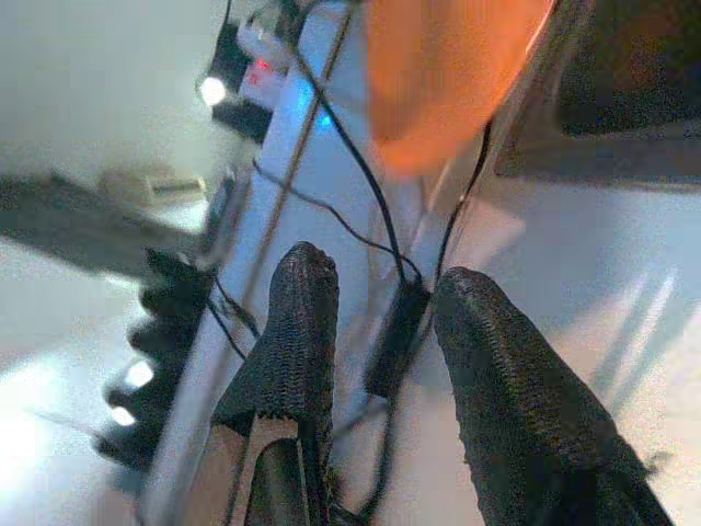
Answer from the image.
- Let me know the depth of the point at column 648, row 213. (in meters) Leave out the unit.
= 0.19
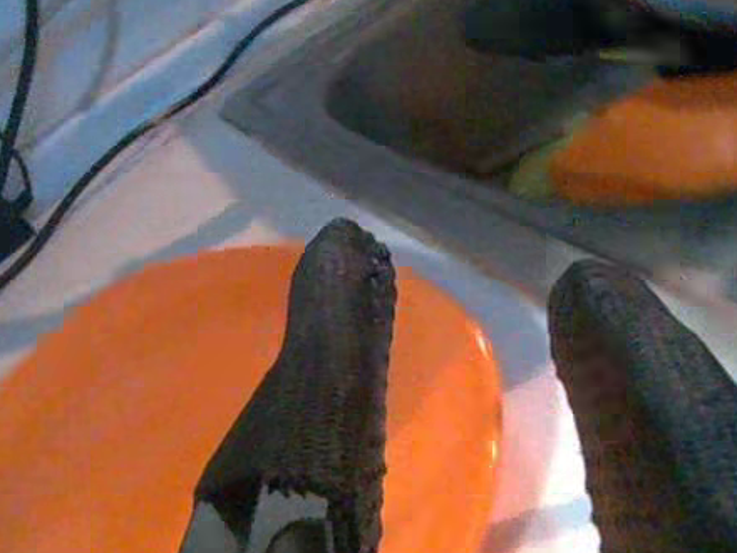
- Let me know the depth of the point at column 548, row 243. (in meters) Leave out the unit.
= 0.22
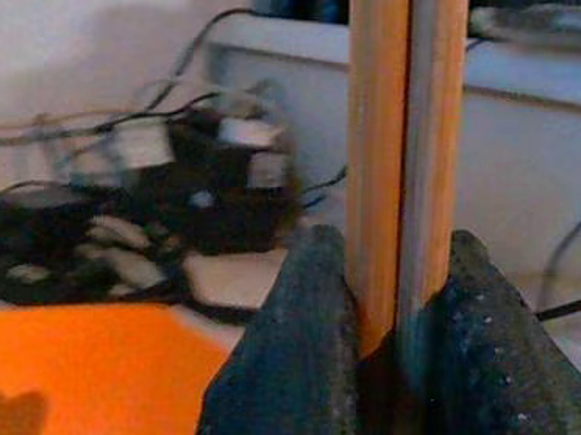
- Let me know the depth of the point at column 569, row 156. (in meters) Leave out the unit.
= 0.41
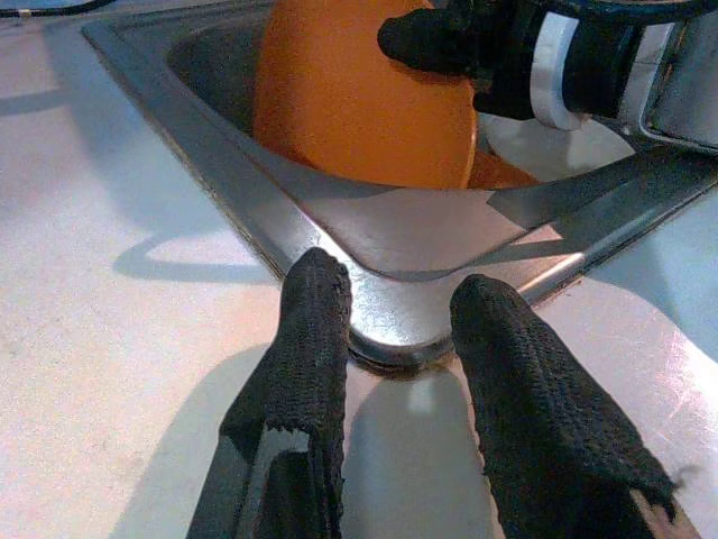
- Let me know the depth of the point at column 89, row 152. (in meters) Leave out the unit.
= 0.21
